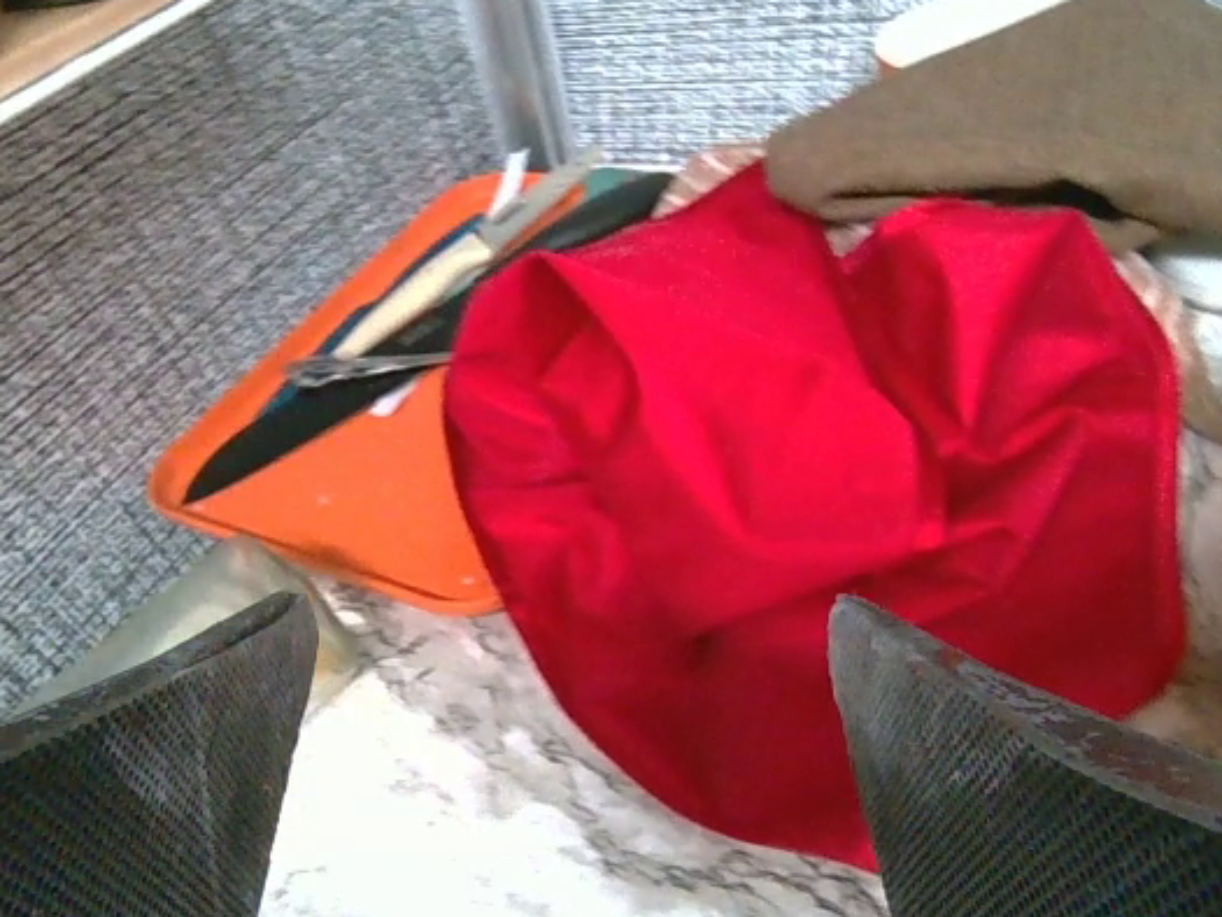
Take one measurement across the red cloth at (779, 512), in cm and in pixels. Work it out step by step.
True size: about 23.7 cm
Endpoints: (537, 659), (1134, 297)
Apparent size = sqrt((1134 - 537)^2 + (659 - 297)^2) = 698 px
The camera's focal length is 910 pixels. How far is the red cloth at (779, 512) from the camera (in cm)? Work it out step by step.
Depth = focal length * true size / apparent size = 910 * 23.7 / 698 = 30.9 cm
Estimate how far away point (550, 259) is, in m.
0.298
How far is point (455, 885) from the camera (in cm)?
27.2
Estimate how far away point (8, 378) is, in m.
0.368
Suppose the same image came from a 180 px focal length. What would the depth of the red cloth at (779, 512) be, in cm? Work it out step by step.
Depth = focal length * true size / apparent size = 180 * 23.7 / 698 = 6.1 cm
